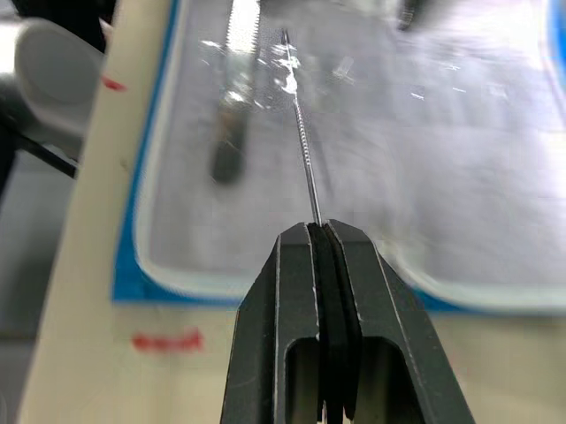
Between the spot at 61,261 and the spot at 493,28, the one that comes first in depth is the spot at 61,261.
Between the spot at 272,125 and the spot at 66,336, the one that comes first in depth is the spot at 66,336.
Between the spot at 505,18 and the spot at 223,275, the one that comes first in depth is the spot at 223,275.
Along the camera's viewing axis, the spot at 126,212 is 12 cm out.
The actual distance between the spot at 493,28 and the spot at 66,336 is close to 23 cm.
As the crow flies, the spot at 223,275 to the spot at 61,261 is 5 cm.
Between the spot at 126,212 and the spot at 505,18, the distance is 20 cm.
